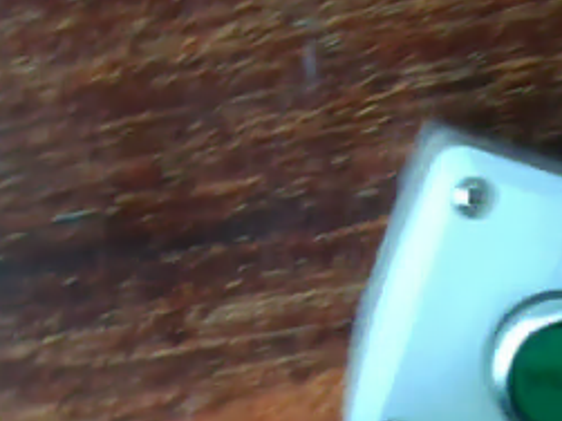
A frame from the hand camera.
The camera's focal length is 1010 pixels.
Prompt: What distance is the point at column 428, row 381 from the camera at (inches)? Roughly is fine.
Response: 8 in

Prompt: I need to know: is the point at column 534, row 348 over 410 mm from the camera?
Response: no

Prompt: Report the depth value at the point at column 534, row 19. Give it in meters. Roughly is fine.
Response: 0.25 m

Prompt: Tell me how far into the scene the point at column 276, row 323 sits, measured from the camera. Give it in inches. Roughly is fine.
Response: 11 in

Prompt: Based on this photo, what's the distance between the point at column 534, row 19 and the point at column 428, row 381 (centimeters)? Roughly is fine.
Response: 11 cm

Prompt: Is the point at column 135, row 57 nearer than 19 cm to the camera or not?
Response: no

